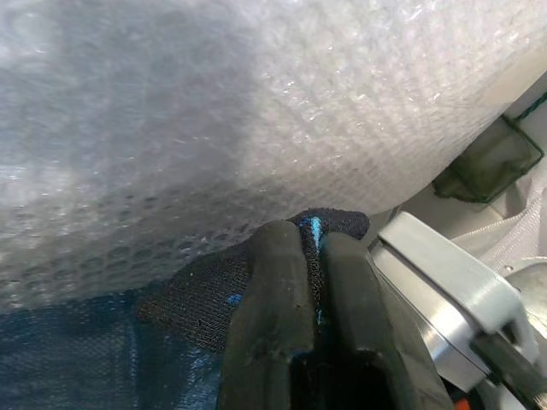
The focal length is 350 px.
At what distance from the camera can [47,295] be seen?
13.5cm

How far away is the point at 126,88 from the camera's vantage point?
84 mm

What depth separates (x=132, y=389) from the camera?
7.42 inches

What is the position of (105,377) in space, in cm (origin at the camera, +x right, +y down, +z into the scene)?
(-9.1, 9.2, 18.4)

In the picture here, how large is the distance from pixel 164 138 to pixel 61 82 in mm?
29

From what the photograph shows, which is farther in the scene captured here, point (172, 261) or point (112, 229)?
point (172, 261)

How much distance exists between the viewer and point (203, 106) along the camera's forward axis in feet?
0.32

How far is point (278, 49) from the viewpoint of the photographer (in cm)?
9.6

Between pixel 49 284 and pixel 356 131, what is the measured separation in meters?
0.13

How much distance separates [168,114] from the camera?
0.310 feet

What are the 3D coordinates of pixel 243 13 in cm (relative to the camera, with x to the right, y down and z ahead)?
(-0.8, -4.6, 8.4)

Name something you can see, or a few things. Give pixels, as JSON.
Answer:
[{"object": "dark mesh cloth", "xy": [202, 294]}]

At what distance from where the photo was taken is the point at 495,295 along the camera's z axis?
8.8 centimetres

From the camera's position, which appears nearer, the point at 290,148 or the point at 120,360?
the point at 290,148

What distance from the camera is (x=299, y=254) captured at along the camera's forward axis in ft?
0.25

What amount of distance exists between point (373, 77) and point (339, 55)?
2.1 cm

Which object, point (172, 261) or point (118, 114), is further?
point (172, 261)

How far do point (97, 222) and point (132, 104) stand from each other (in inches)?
1.81
